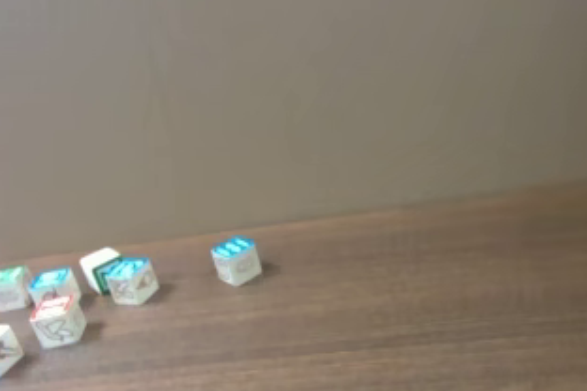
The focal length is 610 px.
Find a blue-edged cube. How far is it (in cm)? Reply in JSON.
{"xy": [234, 254], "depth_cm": 52.8}
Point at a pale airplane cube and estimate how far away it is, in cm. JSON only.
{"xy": [59, 320], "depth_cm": 48.6}
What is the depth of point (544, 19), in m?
0.547
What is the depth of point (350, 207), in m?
0.638
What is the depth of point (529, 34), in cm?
55.3
